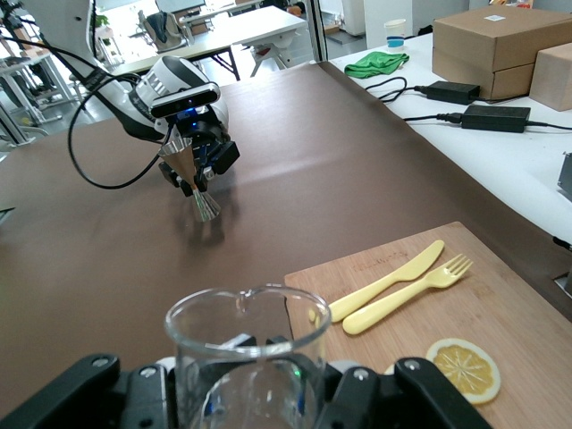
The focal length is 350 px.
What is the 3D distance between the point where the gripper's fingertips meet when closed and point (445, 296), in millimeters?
262

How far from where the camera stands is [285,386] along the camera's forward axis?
0.11 meters

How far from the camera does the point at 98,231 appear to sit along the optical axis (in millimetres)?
650

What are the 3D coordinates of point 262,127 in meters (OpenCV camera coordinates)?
(-0.067, -0.227, 0.886)

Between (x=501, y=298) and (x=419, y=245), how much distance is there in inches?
4.20

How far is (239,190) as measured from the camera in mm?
653

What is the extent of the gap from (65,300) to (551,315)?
1.996ft

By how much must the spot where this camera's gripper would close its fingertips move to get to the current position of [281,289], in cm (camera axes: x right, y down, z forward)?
(0.7, -2.4, 0.3)

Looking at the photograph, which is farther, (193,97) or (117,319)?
(193,97)

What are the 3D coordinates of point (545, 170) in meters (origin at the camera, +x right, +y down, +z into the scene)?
(0.391, -0.069, 0.521)

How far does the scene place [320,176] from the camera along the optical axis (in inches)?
24.94

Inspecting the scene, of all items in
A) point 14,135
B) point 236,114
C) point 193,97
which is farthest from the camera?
point 14,135

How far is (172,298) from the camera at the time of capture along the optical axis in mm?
466

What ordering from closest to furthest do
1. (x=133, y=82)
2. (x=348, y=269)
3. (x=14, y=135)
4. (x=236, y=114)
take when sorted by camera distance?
(x=348, y=269)
(x=133, y=82)
(x=236, y=114)
(x=14, y=135)

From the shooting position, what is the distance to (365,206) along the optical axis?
537mm

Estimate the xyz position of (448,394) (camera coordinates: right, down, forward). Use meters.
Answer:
(0.043, 0.048, 0.092)

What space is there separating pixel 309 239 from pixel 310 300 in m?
0.34

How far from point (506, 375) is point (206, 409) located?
0.964 feet

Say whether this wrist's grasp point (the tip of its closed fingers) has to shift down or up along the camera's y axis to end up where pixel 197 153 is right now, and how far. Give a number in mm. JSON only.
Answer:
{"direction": "up", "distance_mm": 155}

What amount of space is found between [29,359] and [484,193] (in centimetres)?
65.1

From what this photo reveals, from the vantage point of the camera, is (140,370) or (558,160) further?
(558,160)

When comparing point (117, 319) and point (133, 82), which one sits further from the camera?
point (133, 82)

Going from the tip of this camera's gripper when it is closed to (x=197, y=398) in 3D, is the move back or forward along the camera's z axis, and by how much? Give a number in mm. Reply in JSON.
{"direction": "back", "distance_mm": 66}

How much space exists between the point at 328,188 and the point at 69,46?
510mm

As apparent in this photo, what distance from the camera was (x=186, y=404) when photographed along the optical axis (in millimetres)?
97

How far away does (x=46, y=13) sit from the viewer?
0.56 m

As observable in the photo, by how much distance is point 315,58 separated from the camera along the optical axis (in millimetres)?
1267
